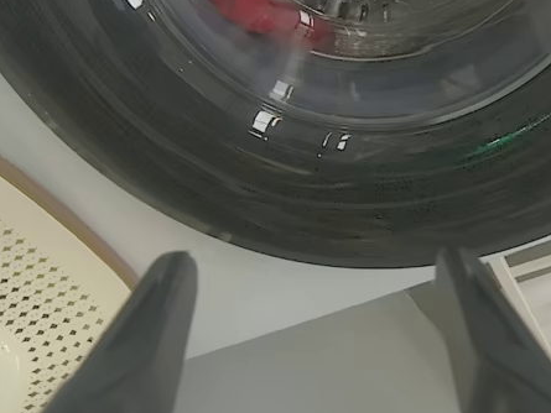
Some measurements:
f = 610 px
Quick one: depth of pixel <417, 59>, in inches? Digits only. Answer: 15.5
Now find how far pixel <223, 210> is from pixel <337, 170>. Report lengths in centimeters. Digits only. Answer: 8.1
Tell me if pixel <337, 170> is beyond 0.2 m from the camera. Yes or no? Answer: Yes.
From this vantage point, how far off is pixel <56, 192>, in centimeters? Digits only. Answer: 47.6
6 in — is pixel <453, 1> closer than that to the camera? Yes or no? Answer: No.
